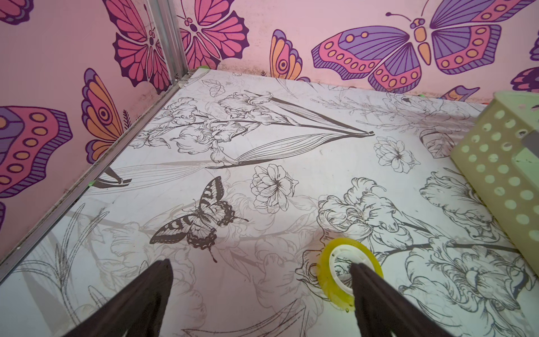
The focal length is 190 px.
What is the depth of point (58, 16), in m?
0.230
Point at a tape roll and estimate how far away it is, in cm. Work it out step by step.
Position in the image: (343, 250)
Edge pixels: (324, 292), (367, 248)
Size in pixels = sqrt((367 - 324)^2 + (292 - 248)^2) = 62 px
Real size ≈ 5.0 cm
Distance from the camera = focal length * real size / size in pixels = 190 * 5.0 / 62 = 15.3 cm
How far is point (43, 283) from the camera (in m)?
0.152
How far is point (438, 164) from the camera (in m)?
0.247
